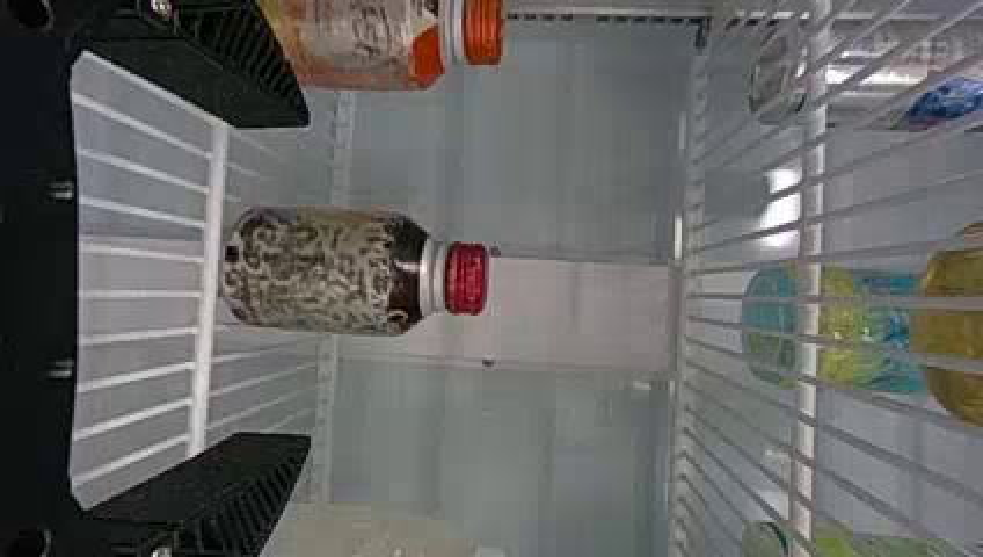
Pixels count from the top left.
Query: To hold on to the dark bottle @ column 330, row 270 with a single half-width crop, which side should I cut away, left or right?
Result: Right
Query: Suppose the dark bottle @ column 330, row 270 exactly fills one box and the cap @ column 464, row 279 exactly fills another. Which box holds the cap @ column 464, row 279, the bigger box or the smaller box?
Result: The smaller box
Query: Holding which one near the lens would still let the robot see more of the scene, the dark bottle @ column 330, row 270 or the cap @ column 464, row 279?
Result: The cap
Query: If you stood behind the camera looking the way it points, which hand would be on the side of the dark bottle @ column 330, row 270: left or right?
Result: Left
